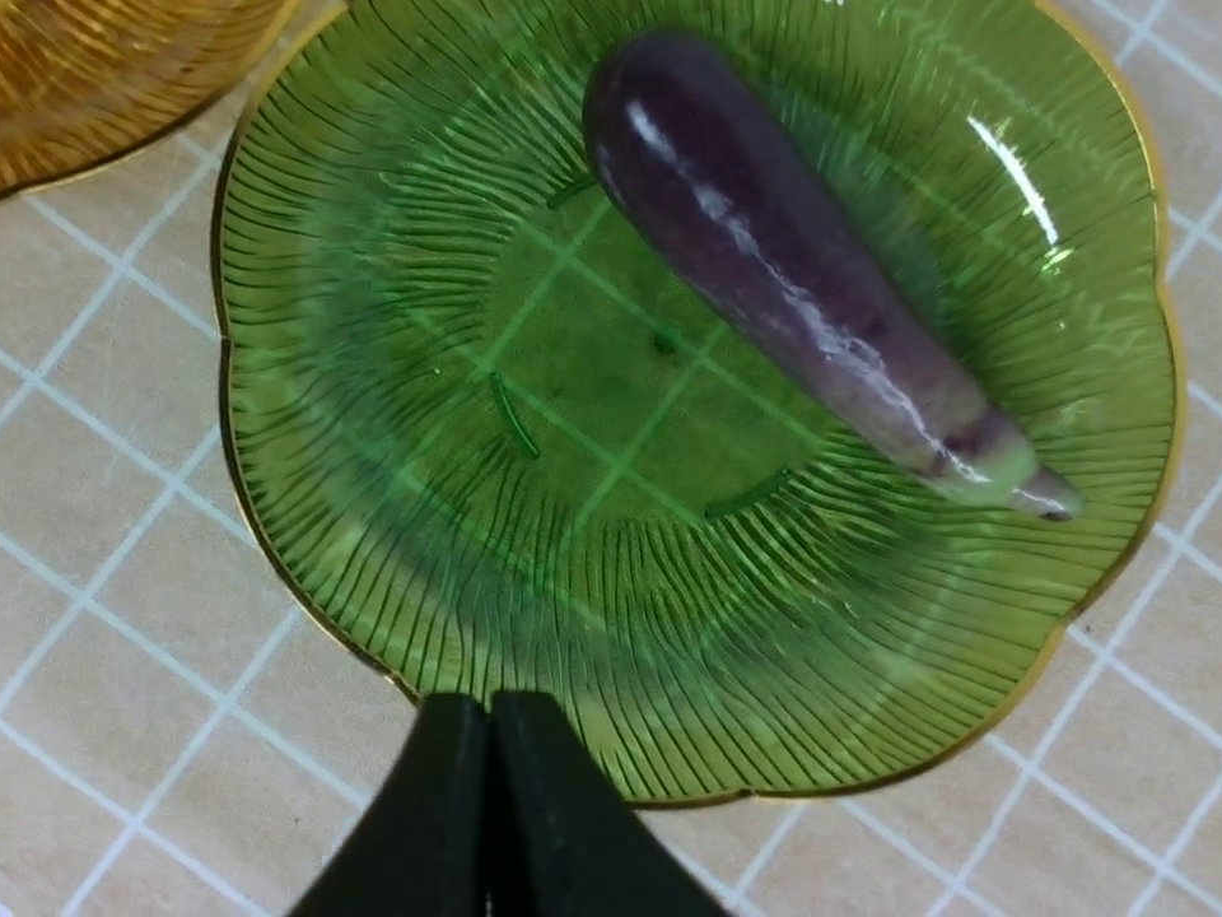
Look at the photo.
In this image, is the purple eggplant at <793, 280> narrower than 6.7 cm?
yes
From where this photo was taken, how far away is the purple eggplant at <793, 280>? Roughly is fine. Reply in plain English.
The estimated depth of the purple eggplant at <793, 280> from the camera is 29 cm.
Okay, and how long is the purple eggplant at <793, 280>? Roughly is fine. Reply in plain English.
The span of the purple eggplant at <793, 280> along its longest direction is 14 cm.
